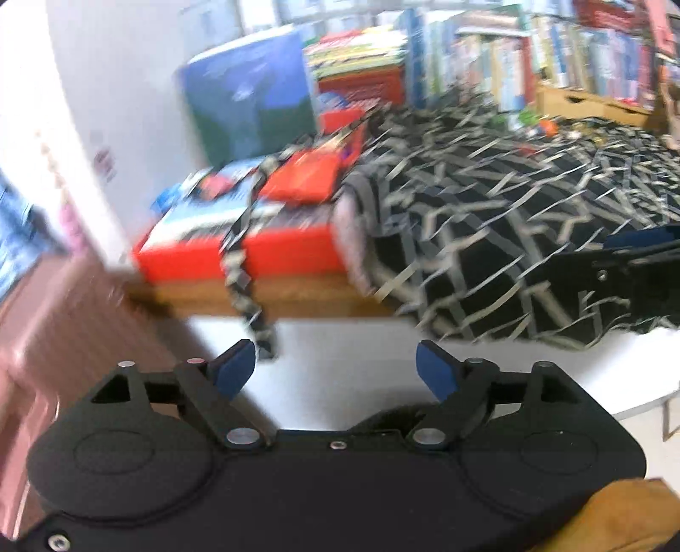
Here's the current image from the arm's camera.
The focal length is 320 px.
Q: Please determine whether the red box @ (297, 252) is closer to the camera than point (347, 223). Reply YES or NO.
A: NO.
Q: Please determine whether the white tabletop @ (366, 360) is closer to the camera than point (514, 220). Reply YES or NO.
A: NO.
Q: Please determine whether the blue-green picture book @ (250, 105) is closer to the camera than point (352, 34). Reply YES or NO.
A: YES.
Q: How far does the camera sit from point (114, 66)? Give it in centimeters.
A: 28.3 cm.
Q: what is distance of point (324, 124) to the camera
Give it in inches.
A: 28.2 in.
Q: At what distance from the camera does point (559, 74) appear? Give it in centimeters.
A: 61.4 cm.
